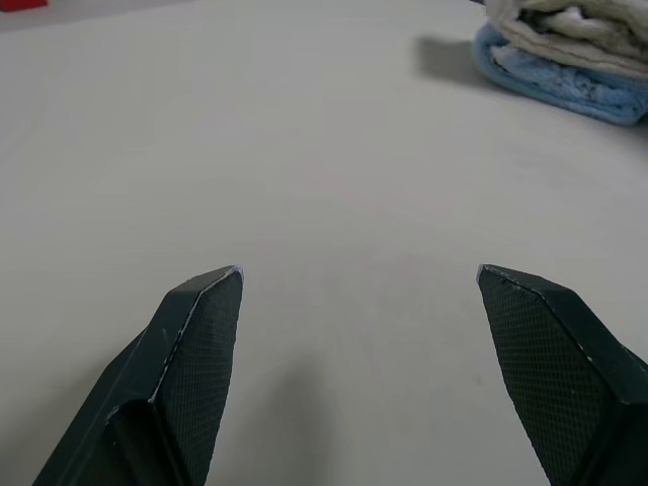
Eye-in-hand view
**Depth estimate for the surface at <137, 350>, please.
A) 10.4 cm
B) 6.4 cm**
B

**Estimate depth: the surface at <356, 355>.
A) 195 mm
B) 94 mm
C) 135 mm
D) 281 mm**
C

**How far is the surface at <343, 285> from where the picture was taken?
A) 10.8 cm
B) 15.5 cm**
B

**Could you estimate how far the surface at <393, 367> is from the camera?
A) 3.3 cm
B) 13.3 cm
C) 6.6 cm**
B

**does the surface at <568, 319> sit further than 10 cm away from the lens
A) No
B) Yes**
A

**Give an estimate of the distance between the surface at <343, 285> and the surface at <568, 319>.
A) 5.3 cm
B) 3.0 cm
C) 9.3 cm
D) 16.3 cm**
C

